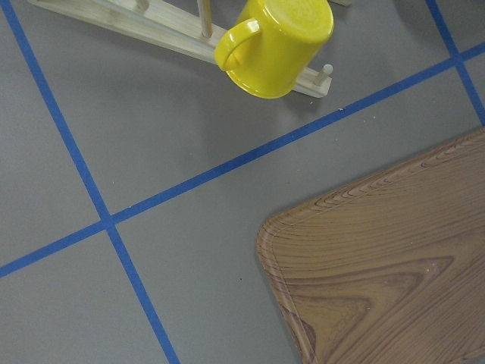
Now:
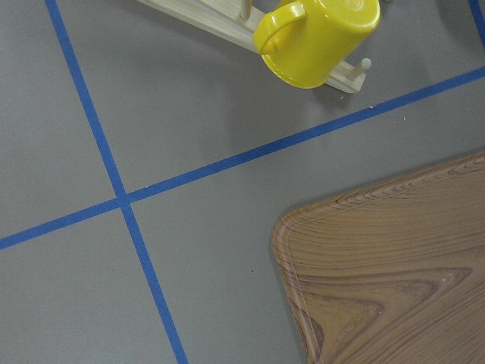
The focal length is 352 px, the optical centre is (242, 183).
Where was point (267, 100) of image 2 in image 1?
[240, 112]
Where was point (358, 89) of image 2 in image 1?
[325, 93]
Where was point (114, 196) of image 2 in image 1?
[99, 219]
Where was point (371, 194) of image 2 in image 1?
[348, 193]
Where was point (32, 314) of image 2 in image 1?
[28, 342]
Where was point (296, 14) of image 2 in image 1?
[252, 30]
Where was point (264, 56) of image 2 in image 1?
[228, 72]
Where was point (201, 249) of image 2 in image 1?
[189, 263]
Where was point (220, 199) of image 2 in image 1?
[202, 212]
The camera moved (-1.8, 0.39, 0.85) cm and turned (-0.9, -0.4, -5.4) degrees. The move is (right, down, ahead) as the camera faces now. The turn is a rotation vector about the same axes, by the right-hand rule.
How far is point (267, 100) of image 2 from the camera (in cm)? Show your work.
Match in image 1: (240, 112)
Lens distortion: small
Corrected for the turn = (240, 112) rotated by (0.9, 0.4, 5.4) degrees = (249, 106)
Disparity in x = 249 - 267 = -18 px
Pixels from centre = 249 - 242 = 7 px
Depth = (focal length · move right - pixels from centre · move ahead) / disparity = (352 · (-1.8) - 7 · 0.85) / (-18) = (-633.6 - 5.95) / (-18) = -639.55 / (-18) = 35.5 cm
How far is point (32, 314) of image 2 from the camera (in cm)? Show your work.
Match in image 1: (28, 342)
Lens distortion: small
Corrected for the turn = (28, 342) rotated by (0.9, 0.4, 5.4) degrees = (19, 314)
Disparity in x = 19 - 32 = -13 px
Pixels from centre = 19 - 242 = -223 px
Depth = (focal length · move right - pixels from centre · move ahead) / disparity = (352 · (-1.8) - (-223) · 0.85) / (-13) = (-633.6 - (-189.55)) / (-13) = -444.05 / (-13) = 34.2 cm
